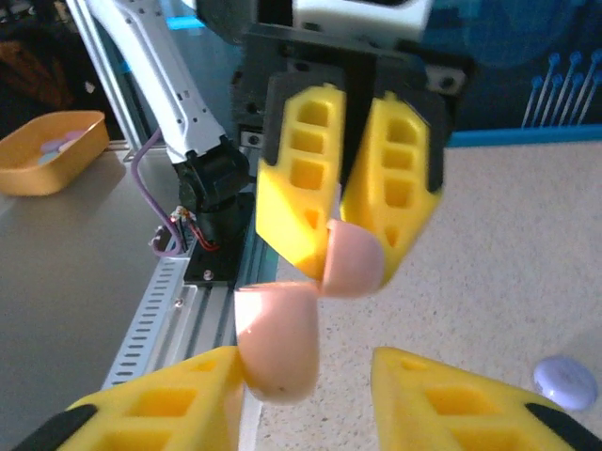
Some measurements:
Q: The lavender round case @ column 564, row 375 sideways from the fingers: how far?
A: right 24.1 cm
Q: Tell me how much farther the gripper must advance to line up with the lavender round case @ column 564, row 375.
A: roughly 17.6 cm
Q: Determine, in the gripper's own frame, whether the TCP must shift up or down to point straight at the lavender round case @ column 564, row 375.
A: down
